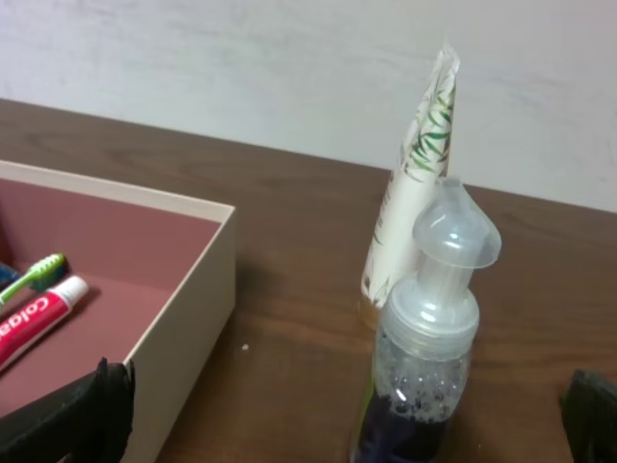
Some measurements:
Query: From the wrist camera, does the toothbrush near [48, 270] show up left or right of the gripper?
Result: left
Query: If we only count the gripper's forward direction, how far is the toothbrush near [48, 270] from the fingertips? A rough figure will do.
Result: about 8 in
Query: Which way is the blue razor, left or right of the gripper jaws?
Result: left
Query: How far is the blue razor from where the picture was taken? A rough figure will do.
Result: about 13 in
